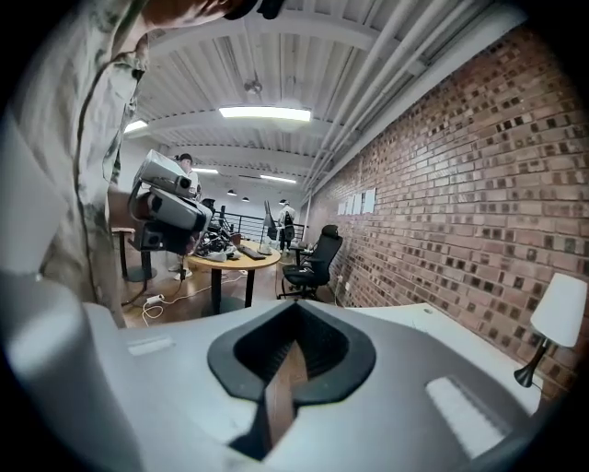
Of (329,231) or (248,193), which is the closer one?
(329,231)

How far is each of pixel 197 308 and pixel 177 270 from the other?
1.06 metres

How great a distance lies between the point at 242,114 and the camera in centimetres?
137.4

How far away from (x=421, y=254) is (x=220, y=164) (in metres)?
5.83

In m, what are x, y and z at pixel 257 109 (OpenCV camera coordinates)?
(-0.459, -1.442, 1.277)

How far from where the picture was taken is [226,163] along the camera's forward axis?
443.2 cm

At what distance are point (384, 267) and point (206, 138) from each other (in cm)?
468.4

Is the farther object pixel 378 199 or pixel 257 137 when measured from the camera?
pixel 257 137

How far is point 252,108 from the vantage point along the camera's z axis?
126.0 centimetres

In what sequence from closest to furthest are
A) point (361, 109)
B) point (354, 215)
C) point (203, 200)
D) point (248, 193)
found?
point (361, 109), point (354, 215), point (203, 200), point (248, 193)

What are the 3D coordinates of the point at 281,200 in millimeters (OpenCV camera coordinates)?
(-548, -1148, 4860)

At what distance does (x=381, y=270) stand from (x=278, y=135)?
319.8 cm

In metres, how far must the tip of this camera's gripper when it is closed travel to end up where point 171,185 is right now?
0.24

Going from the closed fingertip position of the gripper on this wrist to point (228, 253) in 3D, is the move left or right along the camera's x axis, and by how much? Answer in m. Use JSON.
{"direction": "left", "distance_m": 0.489}

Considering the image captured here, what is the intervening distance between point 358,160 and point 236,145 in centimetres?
330.6

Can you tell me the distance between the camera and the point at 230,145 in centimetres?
335.2

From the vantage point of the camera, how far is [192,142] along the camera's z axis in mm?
3111

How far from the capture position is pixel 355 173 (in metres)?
1.97

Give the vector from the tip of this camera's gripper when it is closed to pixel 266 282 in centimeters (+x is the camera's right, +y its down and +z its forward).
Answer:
(-50.0, 78.7, 213.3)

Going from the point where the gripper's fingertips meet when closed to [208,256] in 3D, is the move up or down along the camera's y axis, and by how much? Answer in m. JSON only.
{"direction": "down", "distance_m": 0.115}

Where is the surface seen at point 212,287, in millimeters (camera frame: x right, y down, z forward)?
(-732, 472, 1053)

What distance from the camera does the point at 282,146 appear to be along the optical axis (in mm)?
3227

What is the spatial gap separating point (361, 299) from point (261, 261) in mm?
1117

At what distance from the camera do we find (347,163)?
2351 mm

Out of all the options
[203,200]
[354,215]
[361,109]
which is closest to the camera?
[361,109]

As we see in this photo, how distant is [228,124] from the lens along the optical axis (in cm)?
200.5

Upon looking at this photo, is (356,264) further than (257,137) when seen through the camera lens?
No
